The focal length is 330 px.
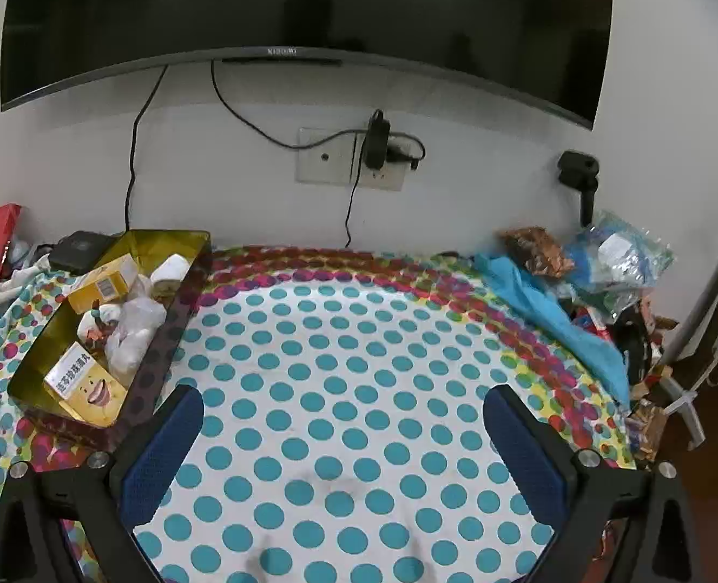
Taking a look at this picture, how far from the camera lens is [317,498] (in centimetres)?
23.6

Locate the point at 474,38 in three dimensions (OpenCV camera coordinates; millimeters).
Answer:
(148, -314, 307)

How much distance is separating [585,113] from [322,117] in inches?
16.31

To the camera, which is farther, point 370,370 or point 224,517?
point 370,370

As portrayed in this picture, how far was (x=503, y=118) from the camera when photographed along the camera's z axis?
465 millimetres

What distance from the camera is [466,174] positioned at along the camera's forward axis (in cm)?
52.2

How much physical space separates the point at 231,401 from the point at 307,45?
394 millimetres

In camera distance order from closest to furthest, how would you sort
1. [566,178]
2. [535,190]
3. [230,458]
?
[230,458], [566,178], [535,190]

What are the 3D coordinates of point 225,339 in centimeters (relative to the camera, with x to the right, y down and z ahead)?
(-15.6, 5.7, 36.6)

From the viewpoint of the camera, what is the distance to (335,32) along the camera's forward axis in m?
0.292

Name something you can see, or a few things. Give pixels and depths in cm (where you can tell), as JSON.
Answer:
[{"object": "tin", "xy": [42, 357]}, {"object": "blue cloth", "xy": [544, 312], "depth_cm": 45.0}, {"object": "table", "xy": [371, 357], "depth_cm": 37.9}]

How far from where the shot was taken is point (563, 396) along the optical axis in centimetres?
35.5

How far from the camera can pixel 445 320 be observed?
45.2cm

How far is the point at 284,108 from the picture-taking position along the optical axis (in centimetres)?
42.4

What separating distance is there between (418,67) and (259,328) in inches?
14.67

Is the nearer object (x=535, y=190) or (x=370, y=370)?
(x=370, y=370)

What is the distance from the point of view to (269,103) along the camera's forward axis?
0.416 metres

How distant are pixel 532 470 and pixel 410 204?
51.3 cm
